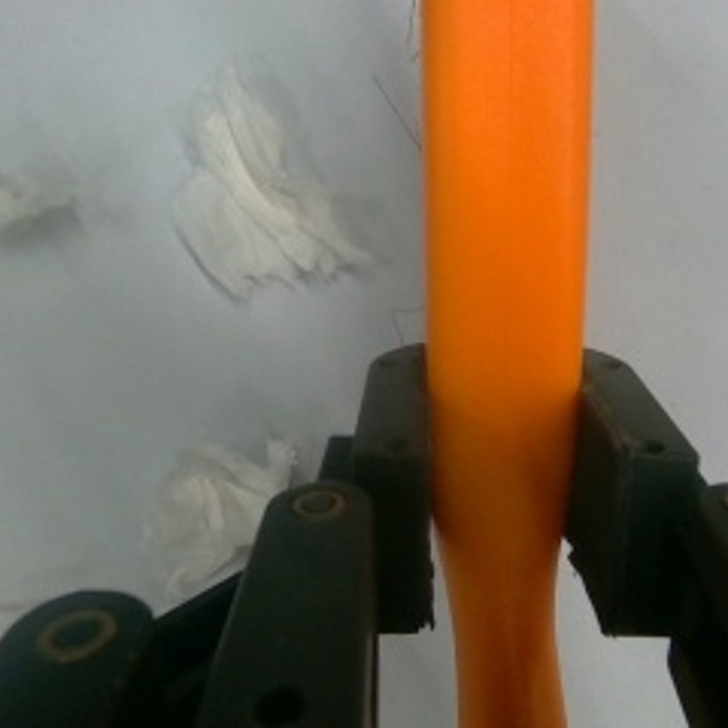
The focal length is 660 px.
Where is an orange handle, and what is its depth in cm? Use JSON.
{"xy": [505, 47], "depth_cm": 7.8}
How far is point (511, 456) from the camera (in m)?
0.090
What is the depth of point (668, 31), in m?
0.187
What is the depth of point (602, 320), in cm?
17.5
